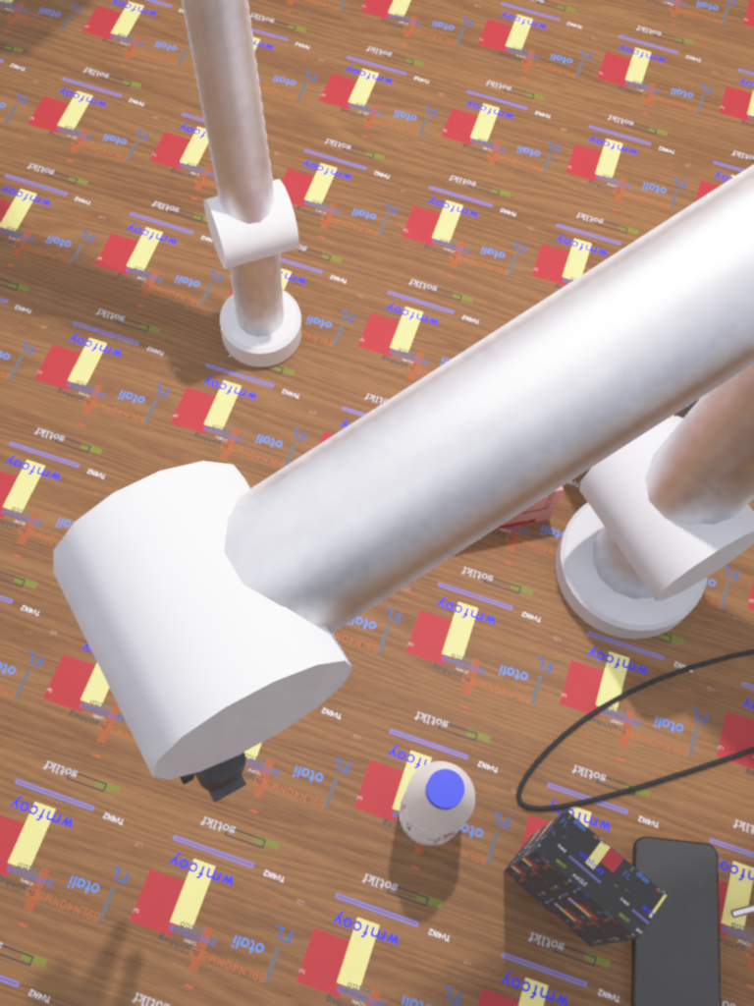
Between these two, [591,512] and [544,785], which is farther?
[591,512]

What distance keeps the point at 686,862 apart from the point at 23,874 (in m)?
0.579

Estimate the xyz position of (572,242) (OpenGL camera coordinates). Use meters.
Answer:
(0.220, 0.292, -1.261)

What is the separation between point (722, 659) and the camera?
1.071 m

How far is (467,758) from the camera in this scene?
102.8 cm

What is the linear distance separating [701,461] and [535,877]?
1.182 feet

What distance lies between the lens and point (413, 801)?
90.9cm

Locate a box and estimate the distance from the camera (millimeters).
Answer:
(585, 882), 835 millimeters

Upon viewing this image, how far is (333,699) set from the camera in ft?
3.426

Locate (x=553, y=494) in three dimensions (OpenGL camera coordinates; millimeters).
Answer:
(167, 8, -1065)

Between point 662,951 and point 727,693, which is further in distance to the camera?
point 727,693

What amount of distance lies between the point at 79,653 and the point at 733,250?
73.9cm

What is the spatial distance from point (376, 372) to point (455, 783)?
1.544 ft

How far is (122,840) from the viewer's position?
987 mm

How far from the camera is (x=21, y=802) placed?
0.996m

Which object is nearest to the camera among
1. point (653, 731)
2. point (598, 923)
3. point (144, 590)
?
point (144, 590)

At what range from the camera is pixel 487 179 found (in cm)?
129.1

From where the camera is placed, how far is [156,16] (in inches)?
53.85
